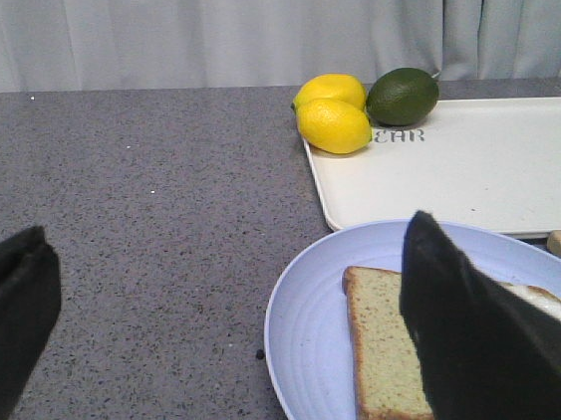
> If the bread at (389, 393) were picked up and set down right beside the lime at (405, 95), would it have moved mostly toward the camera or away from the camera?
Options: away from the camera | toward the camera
away from the camera
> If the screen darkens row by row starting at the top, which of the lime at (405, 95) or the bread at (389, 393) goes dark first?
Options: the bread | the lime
the lime
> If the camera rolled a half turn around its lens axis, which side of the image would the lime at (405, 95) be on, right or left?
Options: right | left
left
